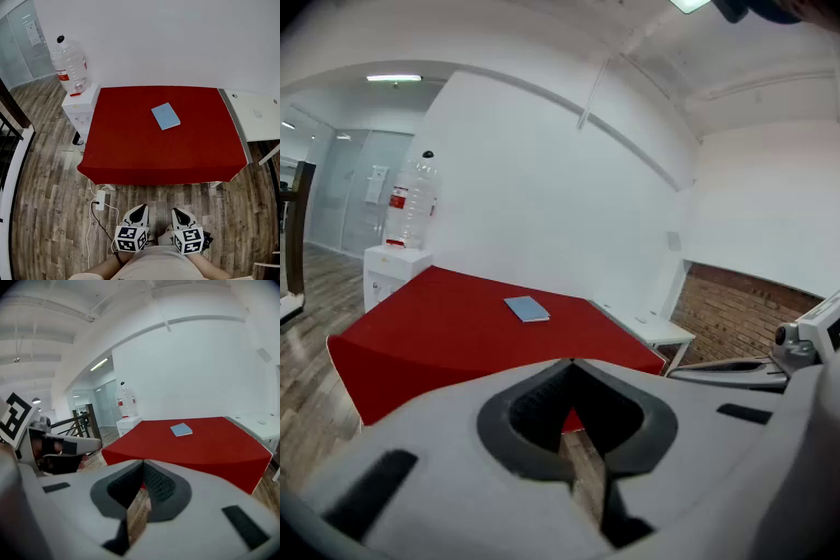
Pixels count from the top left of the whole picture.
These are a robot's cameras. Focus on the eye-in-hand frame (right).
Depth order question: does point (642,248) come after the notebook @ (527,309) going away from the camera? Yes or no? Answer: yes
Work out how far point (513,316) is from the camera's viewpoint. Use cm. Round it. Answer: approximately 70 cm
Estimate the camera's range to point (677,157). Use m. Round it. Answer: approximately 1.27 m
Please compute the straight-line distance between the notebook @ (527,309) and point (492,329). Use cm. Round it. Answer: approximately 24 cm
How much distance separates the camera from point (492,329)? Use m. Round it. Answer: approximately 0.55 m
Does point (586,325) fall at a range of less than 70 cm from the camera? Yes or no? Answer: no
